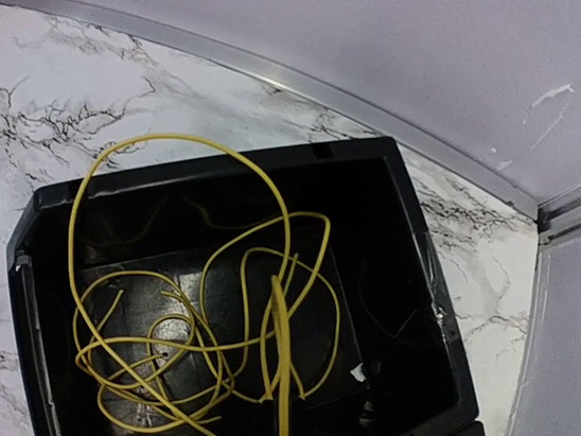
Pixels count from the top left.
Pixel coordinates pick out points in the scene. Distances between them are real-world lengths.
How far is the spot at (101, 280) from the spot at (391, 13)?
22 centimeters.

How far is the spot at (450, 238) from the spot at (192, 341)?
17 centimeters.

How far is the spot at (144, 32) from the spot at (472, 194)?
27 centimeters.

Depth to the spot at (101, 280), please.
17 centimeters.

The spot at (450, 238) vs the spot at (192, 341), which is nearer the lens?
The spot at (192, 341).

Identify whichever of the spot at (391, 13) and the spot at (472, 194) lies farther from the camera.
The spot at (472, 194).

